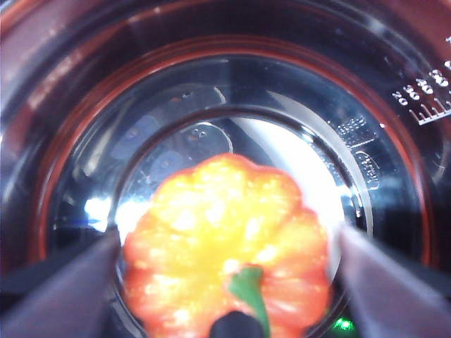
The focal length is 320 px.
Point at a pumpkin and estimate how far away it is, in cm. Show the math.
Location: (225, 243)
Edges: (124, 245), (327, 245)
Span in the image = 327 − 124 = 203 px
Actual span ≈ 7.1 cm
Distance = focal length × actual span / span in the image = 320 × 7.1 / 203 = 11.2 cm
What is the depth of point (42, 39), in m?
0.105
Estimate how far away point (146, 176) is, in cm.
18.7
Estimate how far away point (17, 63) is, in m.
0.104
